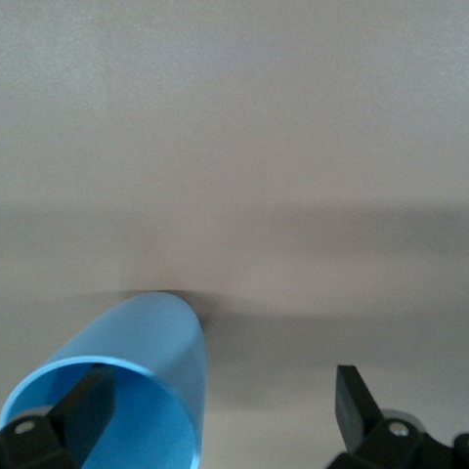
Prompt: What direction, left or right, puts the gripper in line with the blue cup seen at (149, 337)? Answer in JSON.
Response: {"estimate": "left"}

